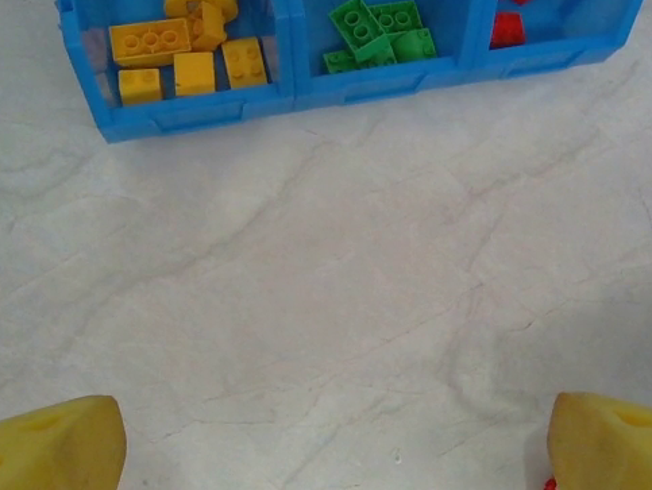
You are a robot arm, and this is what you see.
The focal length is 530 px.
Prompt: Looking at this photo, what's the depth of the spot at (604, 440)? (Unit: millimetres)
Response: 77 millimetres

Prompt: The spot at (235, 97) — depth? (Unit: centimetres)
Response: 41.0 centimetres

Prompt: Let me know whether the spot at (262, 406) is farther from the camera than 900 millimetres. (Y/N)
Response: N

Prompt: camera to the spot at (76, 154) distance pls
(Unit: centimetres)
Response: 44.2 centimetres

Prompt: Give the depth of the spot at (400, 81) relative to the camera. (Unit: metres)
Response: 0.439 metres

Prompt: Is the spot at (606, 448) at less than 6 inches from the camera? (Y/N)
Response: Y

